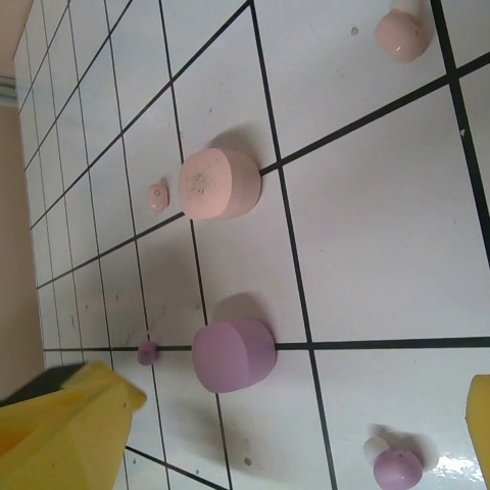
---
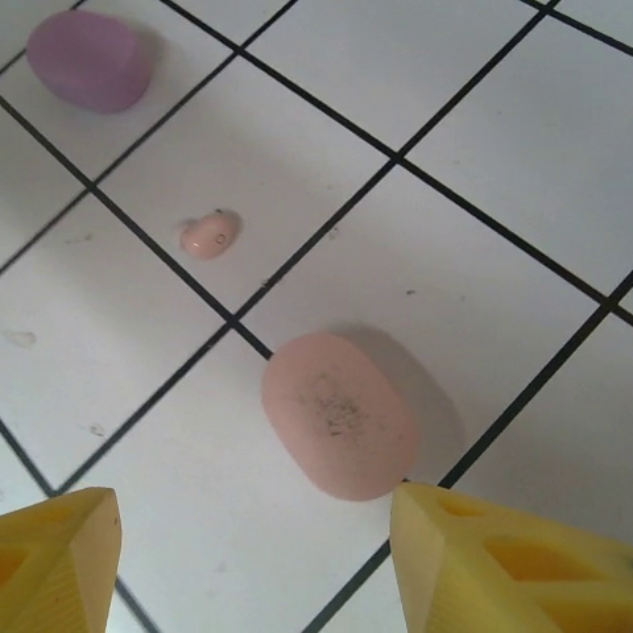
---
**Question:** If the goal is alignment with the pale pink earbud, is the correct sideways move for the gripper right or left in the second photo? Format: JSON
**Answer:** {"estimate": "left"}

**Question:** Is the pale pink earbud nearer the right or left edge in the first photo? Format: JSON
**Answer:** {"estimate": "right"}

